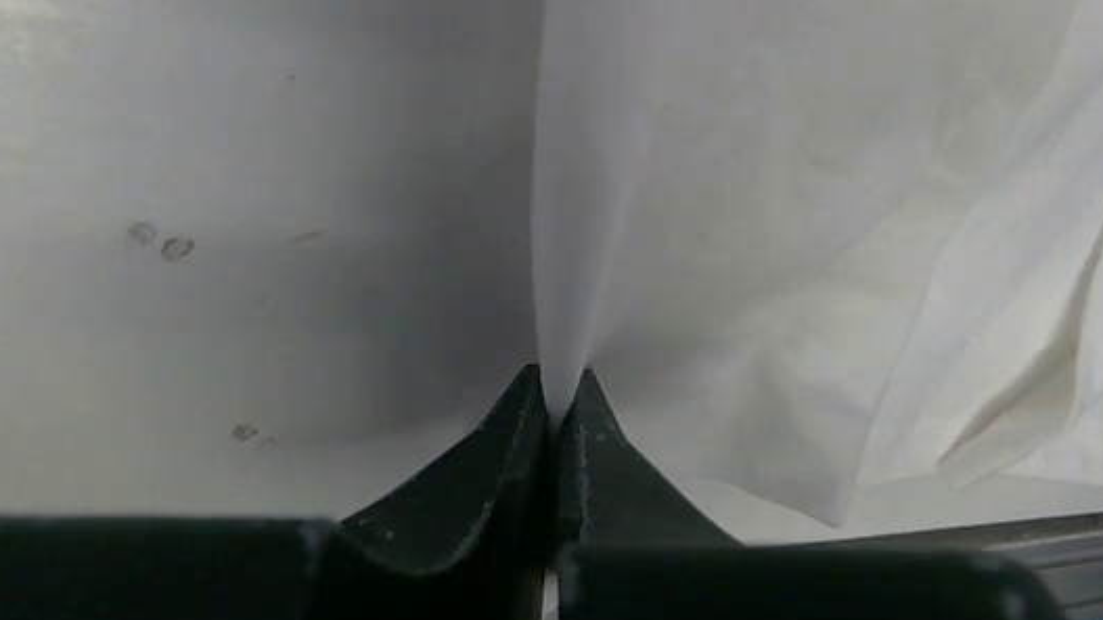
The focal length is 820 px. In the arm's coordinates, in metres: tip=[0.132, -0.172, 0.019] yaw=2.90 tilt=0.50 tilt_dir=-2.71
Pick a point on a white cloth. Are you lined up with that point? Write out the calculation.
White cloth: at (878, 30)
Spot straight below the gripper: (537, 344)
Error right in the image ≈ 0.063 m
Error up in the image ≈ 0.056 m
Image right, in the arm's axes = (cos(yaw), sin(yaw)) = (cos(2.90), sin(2.90)) = (-0.971, 0.239)
Image up, in the arm's axes = (-sin(yaw), cos(yaw)) = (-0.239, -0.971)
Move = error right × image right + error up × image up = 0.063 × (-0.971, 0.239) + 0.056 × (-0.239, -0.971) = (-0.075, -0.039) m
New position = tip + move = (0.132, -0.172) + (-0.075, -0.039) = (0.057, -0.211) m
Distance to move = √((-0.075)² + (-0.039)²) = 0.085 m
Lined up (within 0.02 m)? 0.085 ≥ 0.02, so no
